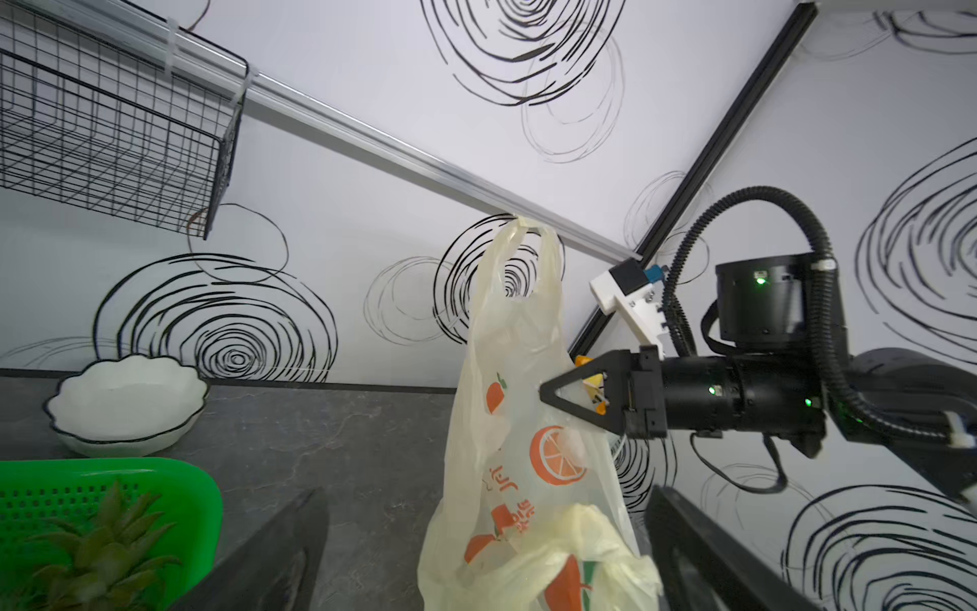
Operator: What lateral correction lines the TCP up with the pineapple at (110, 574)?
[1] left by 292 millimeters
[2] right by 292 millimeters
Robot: 1
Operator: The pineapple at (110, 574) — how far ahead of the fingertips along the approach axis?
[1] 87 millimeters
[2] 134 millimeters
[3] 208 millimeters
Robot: 1
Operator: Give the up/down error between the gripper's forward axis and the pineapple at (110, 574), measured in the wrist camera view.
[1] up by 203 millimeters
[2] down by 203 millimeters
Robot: 2
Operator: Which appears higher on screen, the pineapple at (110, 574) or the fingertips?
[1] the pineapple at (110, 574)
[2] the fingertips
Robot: 2
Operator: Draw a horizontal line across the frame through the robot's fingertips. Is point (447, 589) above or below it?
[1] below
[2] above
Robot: 1
